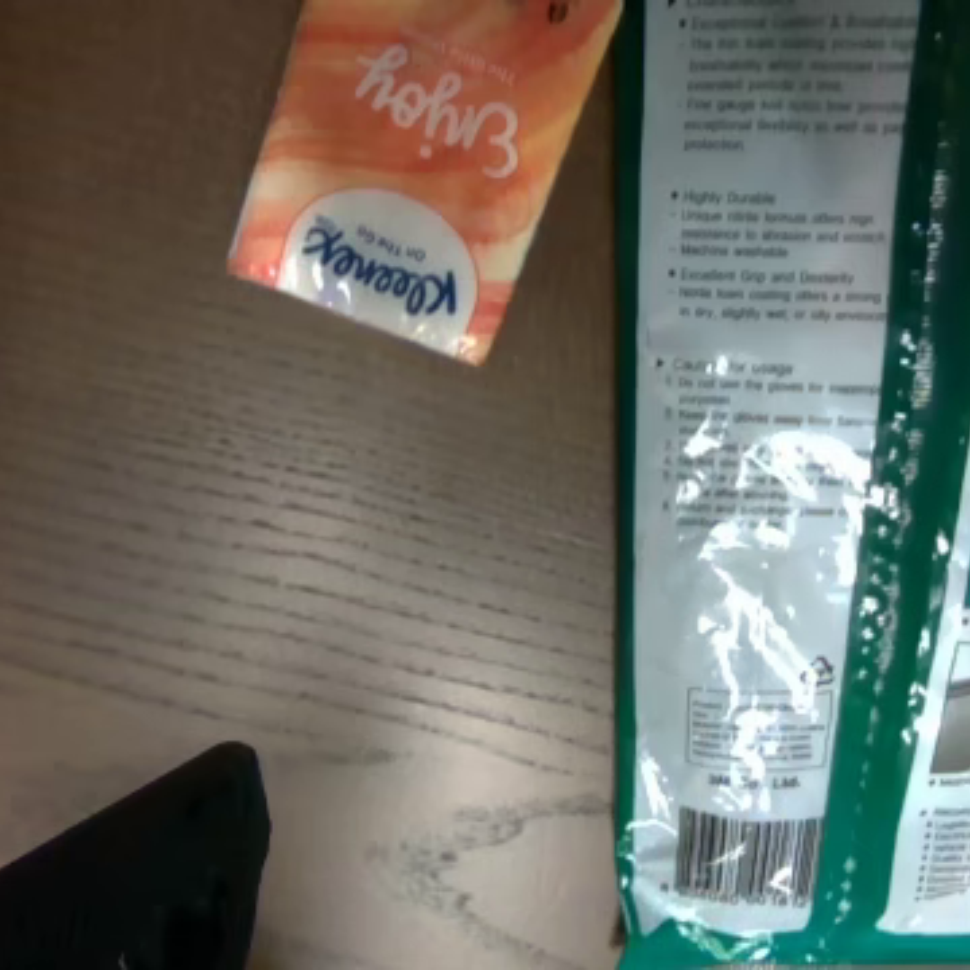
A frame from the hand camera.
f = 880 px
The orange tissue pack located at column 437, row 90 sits 0.125 m from the gripper's fingertips.
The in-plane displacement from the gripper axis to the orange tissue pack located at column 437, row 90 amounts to 0.032 m to the left and 0.067 m up.
